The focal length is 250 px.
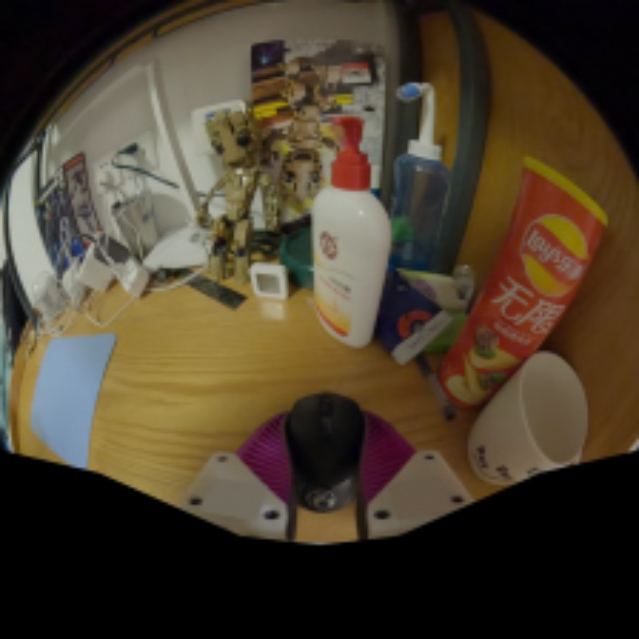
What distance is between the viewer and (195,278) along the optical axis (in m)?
0.337

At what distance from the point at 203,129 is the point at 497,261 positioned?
1.345 feet

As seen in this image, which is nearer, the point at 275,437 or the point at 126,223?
the point at 275,437

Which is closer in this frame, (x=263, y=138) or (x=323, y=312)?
(x=323, y=312)

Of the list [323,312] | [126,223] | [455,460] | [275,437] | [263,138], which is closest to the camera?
[275,437]

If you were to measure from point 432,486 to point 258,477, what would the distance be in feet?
0.235

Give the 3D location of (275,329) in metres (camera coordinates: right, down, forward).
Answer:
(-0.049, 0.012, 0.269)

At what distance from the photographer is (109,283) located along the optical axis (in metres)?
0.338

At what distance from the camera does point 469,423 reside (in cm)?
18.6

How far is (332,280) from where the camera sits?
0.206 meters

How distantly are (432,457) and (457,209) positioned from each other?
27.1 cm

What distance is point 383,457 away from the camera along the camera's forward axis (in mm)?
102

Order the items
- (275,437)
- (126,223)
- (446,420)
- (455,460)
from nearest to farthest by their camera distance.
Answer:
(275,437) → (455,460) → (446,420) → (126,223)

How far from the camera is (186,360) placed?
24.1cm

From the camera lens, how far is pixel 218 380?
226 mm

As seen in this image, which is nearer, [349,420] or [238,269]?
[349,420]

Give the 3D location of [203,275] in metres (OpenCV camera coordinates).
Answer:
(-0.172, -0.064, 0.339)

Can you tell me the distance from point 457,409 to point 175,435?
26.5cm

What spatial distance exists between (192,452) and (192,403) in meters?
0.050

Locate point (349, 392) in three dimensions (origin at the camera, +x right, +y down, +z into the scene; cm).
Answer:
(2.6, 6.6, 21.8)

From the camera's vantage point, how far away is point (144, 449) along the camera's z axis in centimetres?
16.7

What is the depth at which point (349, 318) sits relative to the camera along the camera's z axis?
0.719ft

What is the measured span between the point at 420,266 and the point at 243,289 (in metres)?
0.240
